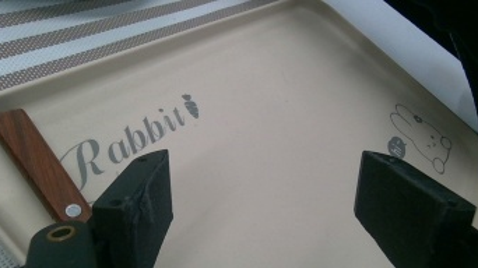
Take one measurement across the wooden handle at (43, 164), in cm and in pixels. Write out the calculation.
Actual size: about 1.4 cm
Edge pixels: (27, 176), (55, 156)
Size in pixels = sqrt((55 - 27)^2 + (176 - 156)^2) = 34 px
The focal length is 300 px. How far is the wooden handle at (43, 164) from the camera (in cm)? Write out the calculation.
Distance = focal length * actual size / size in pixels = 300 * 1.4 / 34 = 12.4 cm
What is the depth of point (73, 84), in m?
0.171
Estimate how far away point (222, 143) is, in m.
0.197
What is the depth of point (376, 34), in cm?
39.7
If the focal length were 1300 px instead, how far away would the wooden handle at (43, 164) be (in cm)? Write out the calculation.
Distance = focal length * actual size / size in pixels = 1300 * 1.4 / 34 = 53.5 cm
